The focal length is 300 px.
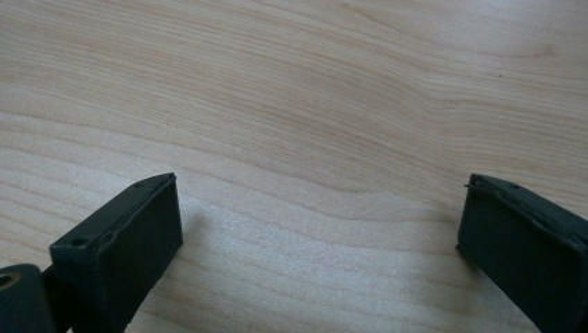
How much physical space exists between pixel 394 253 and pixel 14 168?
136 millimetres

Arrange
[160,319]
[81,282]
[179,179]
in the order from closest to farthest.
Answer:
[81,282] < [160,319] < [179,179]

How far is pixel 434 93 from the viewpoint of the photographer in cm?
12.3

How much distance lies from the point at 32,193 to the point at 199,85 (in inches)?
2.78

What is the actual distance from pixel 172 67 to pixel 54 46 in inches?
2.29

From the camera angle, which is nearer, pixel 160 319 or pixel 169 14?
pixel 160 319

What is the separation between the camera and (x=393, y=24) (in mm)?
142

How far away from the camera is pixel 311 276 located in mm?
91

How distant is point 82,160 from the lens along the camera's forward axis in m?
0.110

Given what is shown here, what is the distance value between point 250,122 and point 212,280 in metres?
0.058

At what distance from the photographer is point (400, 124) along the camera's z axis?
116 mm

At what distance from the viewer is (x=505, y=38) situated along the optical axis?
13.8cm

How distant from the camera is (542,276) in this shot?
0.197ft

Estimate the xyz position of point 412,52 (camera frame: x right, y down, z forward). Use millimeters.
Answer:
(53, -51, 134)

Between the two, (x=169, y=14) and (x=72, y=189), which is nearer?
(x=72, y=189)

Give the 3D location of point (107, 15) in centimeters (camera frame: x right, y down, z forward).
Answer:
(-9.1, -7.3, 14.6)

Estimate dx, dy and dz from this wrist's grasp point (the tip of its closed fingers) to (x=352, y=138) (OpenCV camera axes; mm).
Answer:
(14, -17, 1)

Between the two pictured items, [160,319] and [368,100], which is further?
[368,100]

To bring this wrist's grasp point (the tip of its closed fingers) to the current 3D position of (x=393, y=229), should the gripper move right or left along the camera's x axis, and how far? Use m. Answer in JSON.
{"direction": "right", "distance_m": 0.024}

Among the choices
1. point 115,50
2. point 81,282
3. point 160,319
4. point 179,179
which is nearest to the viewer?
point 81,282

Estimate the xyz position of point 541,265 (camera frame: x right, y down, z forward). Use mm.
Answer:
(50, 20, 60)

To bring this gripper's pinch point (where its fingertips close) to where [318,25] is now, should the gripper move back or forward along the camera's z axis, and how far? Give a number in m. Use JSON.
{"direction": "forward", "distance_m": 0.030}

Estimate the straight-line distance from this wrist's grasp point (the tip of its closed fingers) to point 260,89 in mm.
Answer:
46

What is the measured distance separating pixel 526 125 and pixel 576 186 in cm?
2.7

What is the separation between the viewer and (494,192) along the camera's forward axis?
0.235ft

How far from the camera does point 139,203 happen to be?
0.067m
